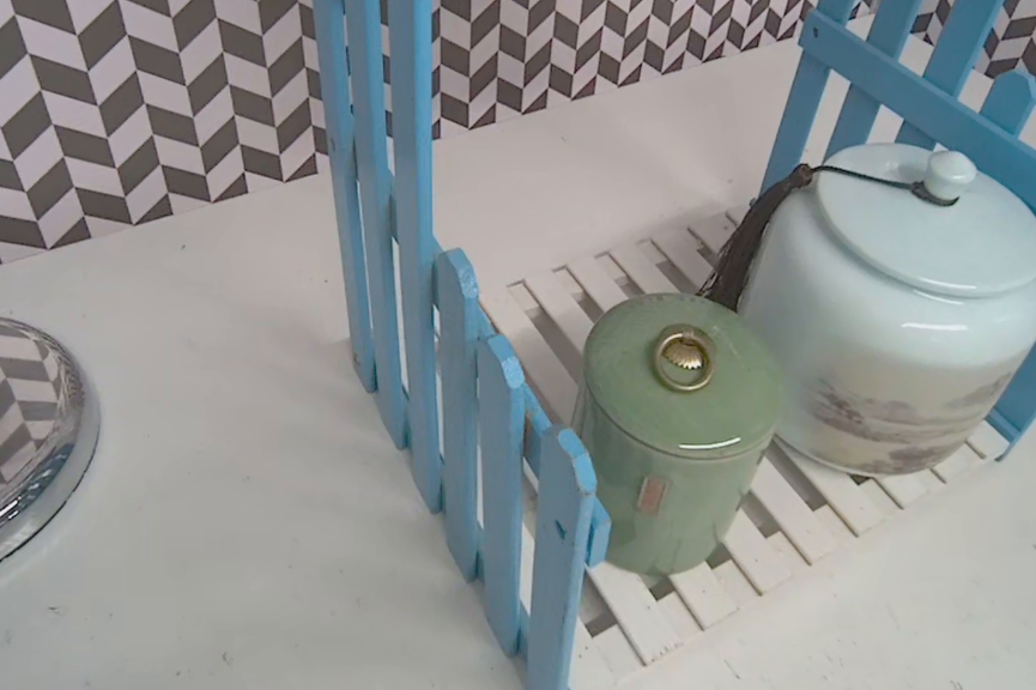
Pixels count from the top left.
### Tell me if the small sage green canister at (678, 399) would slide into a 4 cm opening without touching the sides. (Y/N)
N.

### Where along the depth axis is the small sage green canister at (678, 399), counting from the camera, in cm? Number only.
31.6

